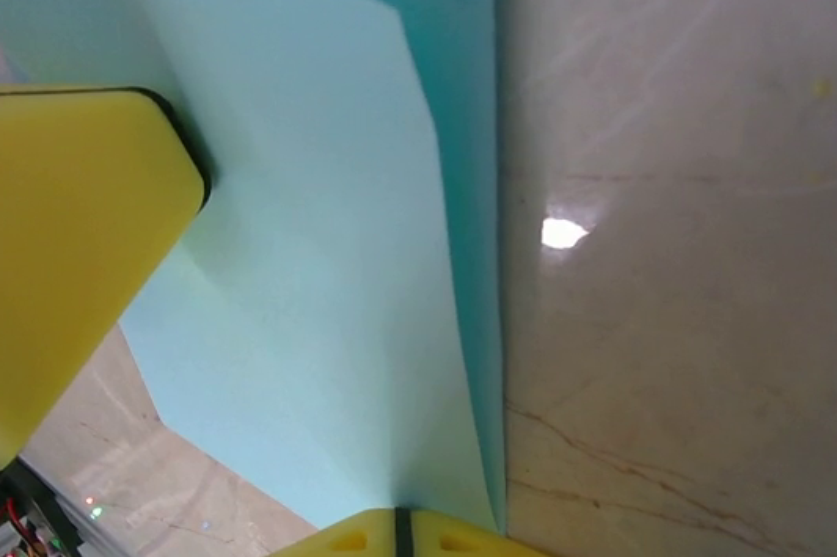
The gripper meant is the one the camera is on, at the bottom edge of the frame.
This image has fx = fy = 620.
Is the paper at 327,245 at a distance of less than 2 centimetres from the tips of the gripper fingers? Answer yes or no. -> No.
